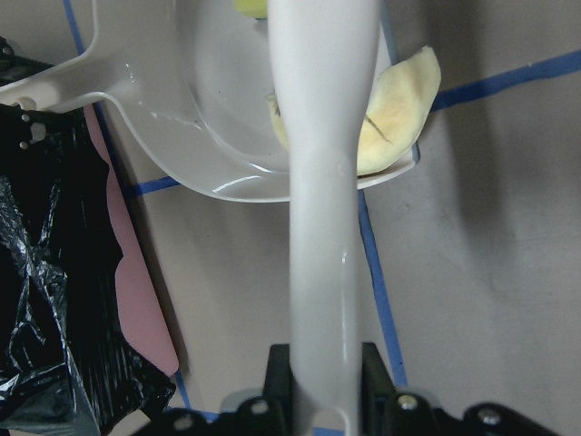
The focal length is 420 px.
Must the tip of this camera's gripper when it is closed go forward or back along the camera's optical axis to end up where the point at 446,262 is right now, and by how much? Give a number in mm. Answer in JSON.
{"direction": "forward", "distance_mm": 108}

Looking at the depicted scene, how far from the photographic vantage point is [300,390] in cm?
13.2

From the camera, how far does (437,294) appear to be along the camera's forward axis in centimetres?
27.6

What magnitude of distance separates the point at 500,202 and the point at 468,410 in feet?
0.54

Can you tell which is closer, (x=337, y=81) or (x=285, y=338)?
(x=337, y=81)

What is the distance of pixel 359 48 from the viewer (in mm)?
136

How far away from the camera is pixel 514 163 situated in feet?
0.77

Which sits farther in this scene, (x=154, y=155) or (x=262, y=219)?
(x=262, y=219)

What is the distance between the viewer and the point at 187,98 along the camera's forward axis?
327 mm

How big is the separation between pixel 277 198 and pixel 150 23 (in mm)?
164

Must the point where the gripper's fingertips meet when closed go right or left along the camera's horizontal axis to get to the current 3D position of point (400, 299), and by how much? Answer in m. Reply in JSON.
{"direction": "right", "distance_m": 0.063}

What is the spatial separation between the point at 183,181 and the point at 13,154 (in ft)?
0.42

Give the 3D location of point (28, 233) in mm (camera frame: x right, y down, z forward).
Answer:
(-200, 11, 319)

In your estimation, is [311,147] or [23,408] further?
[23,408]

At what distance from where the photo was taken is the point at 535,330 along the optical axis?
0.824 feet

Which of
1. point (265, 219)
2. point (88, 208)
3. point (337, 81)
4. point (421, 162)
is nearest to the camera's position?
point (337, 81)

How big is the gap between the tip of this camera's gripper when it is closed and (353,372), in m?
0.03

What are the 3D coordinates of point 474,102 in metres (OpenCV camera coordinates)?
(0.103, -0.066, 0.238)

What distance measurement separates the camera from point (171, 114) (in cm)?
30.8

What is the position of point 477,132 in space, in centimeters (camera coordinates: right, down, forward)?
(10.7, -5.0, 24.1)

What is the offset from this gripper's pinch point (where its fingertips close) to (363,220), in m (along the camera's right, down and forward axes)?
(0.037, -0.057, 0.129)

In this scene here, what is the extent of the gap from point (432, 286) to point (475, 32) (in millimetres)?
154

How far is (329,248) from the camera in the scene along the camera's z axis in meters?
0.13

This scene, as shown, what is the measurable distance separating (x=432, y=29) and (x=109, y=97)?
0.21 meters

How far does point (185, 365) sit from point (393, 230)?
0.868ft

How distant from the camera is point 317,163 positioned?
0.444 feet

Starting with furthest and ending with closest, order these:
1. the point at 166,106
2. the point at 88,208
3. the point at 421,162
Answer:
the point at 88,208 → the point at 166,106 → the point at 421,162
